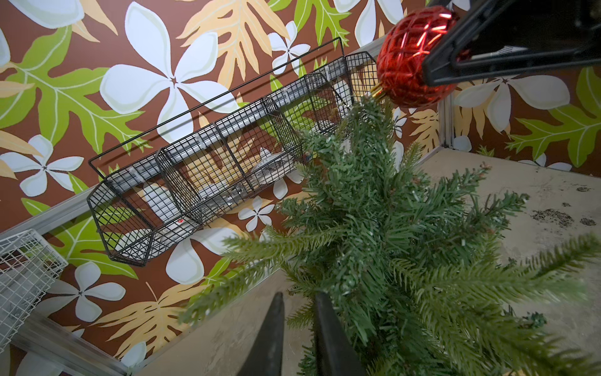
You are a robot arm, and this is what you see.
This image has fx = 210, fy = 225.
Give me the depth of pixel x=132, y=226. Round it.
0.45 metres.
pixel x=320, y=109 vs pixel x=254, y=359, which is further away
Pixel x=320, y=109.
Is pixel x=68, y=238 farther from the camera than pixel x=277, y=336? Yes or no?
Yes.
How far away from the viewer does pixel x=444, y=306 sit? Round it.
0.14 metres.
